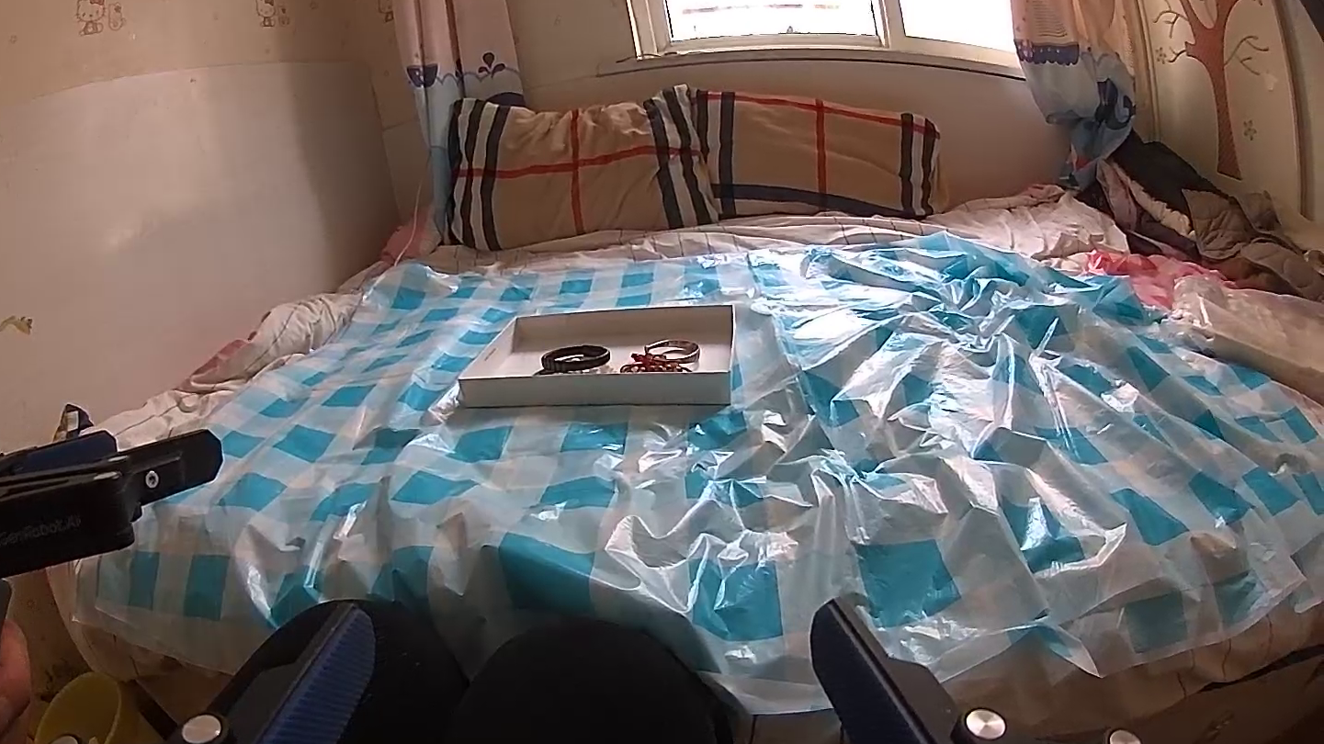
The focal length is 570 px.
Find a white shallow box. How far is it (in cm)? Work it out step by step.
Position in the image: (606, 328)
Opposite edges: (478, 356), (731, 355)
Span in pixels = √((731 − 478)² + (356 − 355)²) = 253 px
Real span ≈ 29.3 cm
Depth = focal length × real span / span in pixels = 570 × 29.3 / 253 = 66.0 cm
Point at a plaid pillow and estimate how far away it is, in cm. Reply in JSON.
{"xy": [627, 166], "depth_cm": 113.0}
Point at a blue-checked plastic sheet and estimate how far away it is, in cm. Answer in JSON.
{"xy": [968, 440], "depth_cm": 36.9}
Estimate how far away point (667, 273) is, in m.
0.920
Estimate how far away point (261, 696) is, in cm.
8.0
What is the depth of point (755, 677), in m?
0.251
